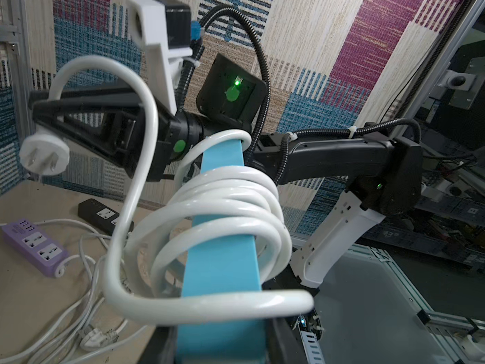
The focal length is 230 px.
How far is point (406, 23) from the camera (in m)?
0.568
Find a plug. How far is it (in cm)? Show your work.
Pixel: (45, 154)
Opposite edges: (34, 173), (55, 135)
Size in pixels = sqrt((55 - 34)^2 + (173 - 135)^2) = 43 px
Actual size ≈ 3.8 cm
Distance from the camera = focal length * actual size / size in pixels = 230 * 3.8 / 43 = 20.3 cm
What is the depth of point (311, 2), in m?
0.538
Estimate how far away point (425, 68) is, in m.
0.612
